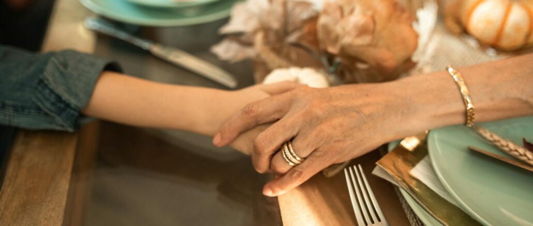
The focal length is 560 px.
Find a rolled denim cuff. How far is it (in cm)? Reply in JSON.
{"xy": [69, 86], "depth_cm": 56.6}
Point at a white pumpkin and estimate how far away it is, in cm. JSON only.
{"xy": [298, 76], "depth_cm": 58.5}
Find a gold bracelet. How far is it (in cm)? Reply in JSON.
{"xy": [464, 94], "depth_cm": 51.7}
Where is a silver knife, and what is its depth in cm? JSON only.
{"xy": [165, 53], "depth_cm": 66.2}
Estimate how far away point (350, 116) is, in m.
0.506
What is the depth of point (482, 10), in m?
0.628
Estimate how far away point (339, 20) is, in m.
0.559
